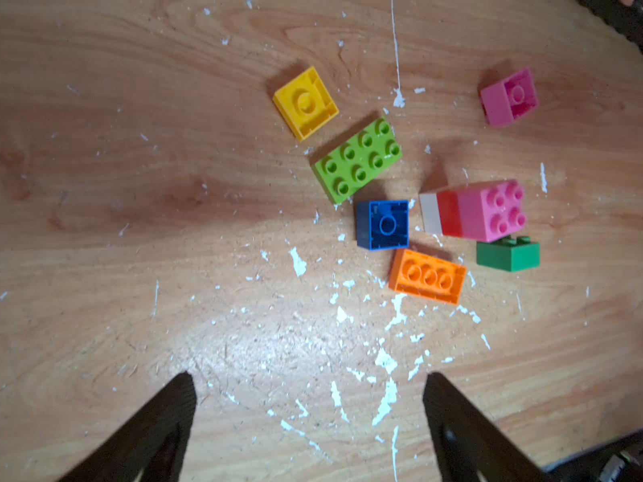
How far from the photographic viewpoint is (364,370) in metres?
0.223

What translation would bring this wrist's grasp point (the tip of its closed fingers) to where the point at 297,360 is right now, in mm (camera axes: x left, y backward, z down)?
(13, -106, 35)

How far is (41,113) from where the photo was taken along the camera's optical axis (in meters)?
0.136

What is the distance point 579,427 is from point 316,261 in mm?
375

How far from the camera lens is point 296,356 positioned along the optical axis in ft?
0.662

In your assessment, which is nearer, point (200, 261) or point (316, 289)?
point (200, 261)

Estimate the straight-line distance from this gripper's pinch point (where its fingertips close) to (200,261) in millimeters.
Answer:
111

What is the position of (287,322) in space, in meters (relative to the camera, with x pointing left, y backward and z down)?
(0.025, -0.196, 0.055)

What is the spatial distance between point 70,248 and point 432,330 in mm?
266

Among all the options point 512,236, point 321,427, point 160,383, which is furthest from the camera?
point 512,236

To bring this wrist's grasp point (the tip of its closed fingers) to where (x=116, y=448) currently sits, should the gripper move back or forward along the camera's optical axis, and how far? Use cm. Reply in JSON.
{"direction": "back", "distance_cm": 3.4}

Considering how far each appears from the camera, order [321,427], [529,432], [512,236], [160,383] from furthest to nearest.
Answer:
1. [529,432]
2. [512,236]
3. [321,427]
4. [160,383]

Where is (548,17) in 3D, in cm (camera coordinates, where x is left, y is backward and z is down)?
(-20.7, -25.2, -19.2)

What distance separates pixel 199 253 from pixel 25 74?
12.5 centimetres

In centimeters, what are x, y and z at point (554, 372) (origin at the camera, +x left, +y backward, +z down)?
(-24.8, -30.5, 13.2)

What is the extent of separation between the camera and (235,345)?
0.185 m

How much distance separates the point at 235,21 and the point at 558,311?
1.258 feet

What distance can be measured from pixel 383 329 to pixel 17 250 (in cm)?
24.1

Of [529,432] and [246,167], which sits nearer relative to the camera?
[246,167]

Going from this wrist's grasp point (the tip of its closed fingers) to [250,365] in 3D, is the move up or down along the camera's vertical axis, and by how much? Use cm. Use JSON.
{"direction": "down", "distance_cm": 3.4}

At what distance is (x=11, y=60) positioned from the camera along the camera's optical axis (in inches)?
5.09

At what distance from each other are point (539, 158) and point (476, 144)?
0.256 ft

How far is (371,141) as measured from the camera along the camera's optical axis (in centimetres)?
19.0

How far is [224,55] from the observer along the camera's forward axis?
0.164m

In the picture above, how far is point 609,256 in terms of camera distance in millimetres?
319

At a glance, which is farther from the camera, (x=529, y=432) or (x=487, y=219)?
(x=529, y=432)

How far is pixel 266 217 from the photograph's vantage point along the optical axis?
0.602 feet
